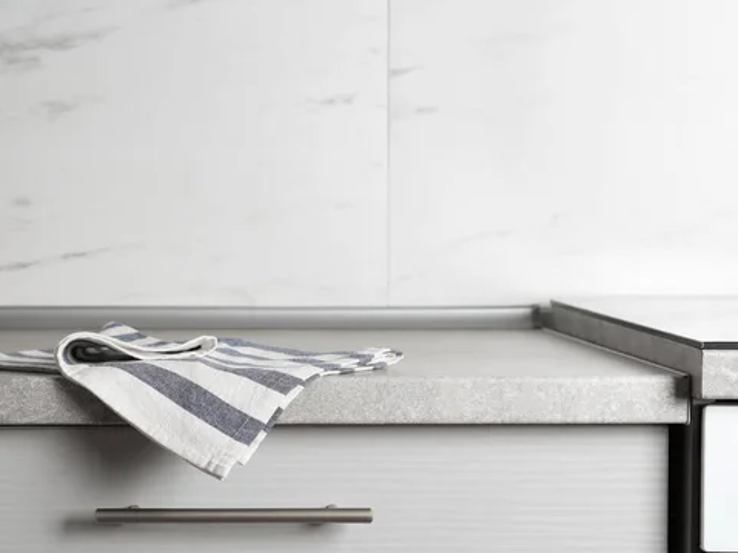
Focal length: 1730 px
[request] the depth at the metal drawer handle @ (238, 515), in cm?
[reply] Its depth is about 142cm.
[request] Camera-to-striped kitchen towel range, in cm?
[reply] I'd say 140cm.
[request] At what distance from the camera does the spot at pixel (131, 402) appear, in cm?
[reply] That's 138cm.
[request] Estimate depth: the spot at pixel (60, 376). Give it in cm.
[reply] Roughly 143cm from the viewpoint.
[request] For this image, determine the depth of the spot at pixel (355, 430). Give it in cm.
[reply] About 143cm.
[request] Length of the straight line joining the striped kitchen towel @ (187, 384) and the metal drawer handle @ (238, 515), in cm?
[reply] That's roughly 12cm.
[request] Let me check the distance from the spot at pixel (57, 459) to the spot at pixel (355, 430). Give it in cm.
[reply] Best guess: 25cm.
